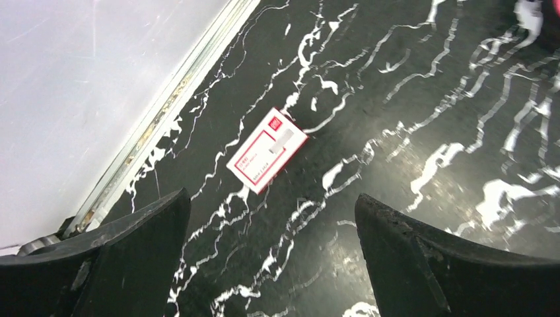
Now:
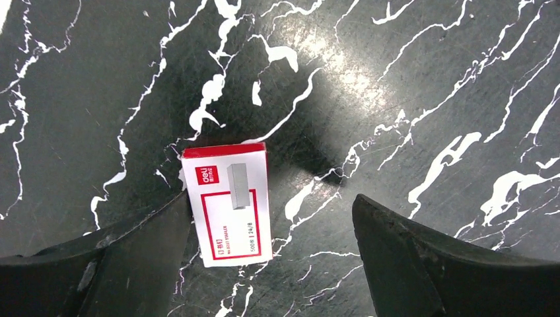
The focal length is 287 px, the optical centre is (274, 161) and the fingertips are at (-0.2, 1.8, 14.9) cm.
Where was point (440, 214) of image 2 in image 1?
[441, 208]
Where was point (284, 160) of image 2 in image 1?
[325, 145]
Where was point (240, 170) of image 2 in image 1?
[289, 134]
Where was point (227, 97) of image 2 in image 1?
[298, 104]
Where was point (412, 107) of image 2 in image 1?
[407, 120]
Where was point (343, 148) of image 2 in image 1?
[362, 142]
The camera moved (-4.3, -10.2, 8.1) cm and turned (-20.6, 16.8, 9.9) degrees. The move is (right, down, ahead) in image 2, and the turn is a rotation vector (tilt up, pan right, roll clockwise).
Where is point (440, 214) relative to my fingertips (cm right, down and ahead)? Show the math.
In image 1: (441, 208)
Lens distortion: small
Without the rotation = (441, 208) rotated by (20.6, -16.8, -9.9) degrees = (341, 84)
Parallax in y = 84 - 214 = -130 px
Pixels from centre = 84 - 161 = -77 px
Depth = (focal length · move down - pixels from centre · move ahead) / parallax = (287 · (-10.2) - (-77) · 8.1) / (-130) = (-2927.4 - (-623.7)) / (-130) = -2303.7 / (-130) = 17.7 cm
Right of the camera = (x - centre x) · depth / focal length = (440 - 274) · 17.7 / 287 = 10.2 cm
Down from the camera = (y - centre y) · depth / focal length = (214 - 161) · 17.7 / 287 = 3.3 cm
From the fingertips = (right, down, depth) - fingertips = (10.2, 3.3, 17.7) - (-0.2, 1.8, 14.9) = (10.4, 1.5, 2.8) cm
Between the fingers? no
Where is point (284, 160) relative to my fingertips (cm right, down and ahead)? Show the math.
In image 1: (325, 145)
Lens distortion: small
Without the rotation = (325, 145) rotated by (20.6, -16.8, -9.9) degrees = (227, 33)
Parallax in y = 33 - 160 = -127 px
Pixels from centre = 33 - 161 = -128 px
Depth = (focal length · move down - pixels from centre · move ahead) / parallax = (287 · (-10.2) - (-128) · 8.1) / (-127) = (-2927.4 - (-1036.8)) / (-127) = -1890.6 / (-127) = 14.9 cm
Right of the camera = (x - centre x) · depth / focal length = (284 - 274) · 14.9 / 287 = 0.5 cm
Down from the camera = (y - centre y) · depth / focal length = (160 - 161) · 14.9 / 287 = -0.1 cm
From the fingertips = (right, down, depth) - fingertips = (0.5, -0.1, 14.9) - (-0.2, 1.8, 14.9) = (0.7, -1.9, 0.0) cm
Between the fingers? maybe
